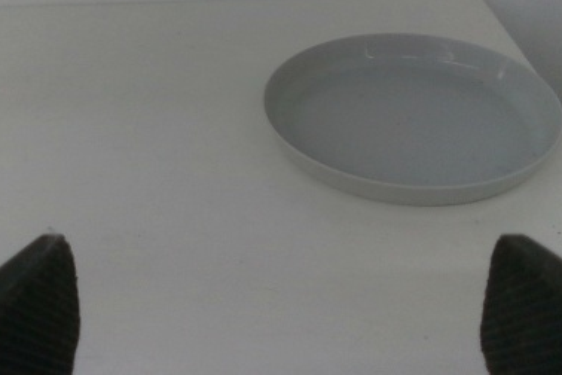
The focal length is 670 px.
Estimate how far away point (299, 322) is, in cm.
30.8
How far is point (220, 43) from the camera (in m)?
0.550
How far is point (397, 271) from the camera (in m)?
0.333
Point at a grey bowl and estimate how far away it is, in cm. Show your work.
Position in the image: (412, 115)
Opposite edges: (263, 98), (558, 140)
Apparent span = sqrt((558 - 263)^2 + (140 - 98)^2) = 298 px
True span ≈ 17.9 cm
Distance = focal length * true span / apparent span = 670 * 17.9 / 298 = 40.2 cm
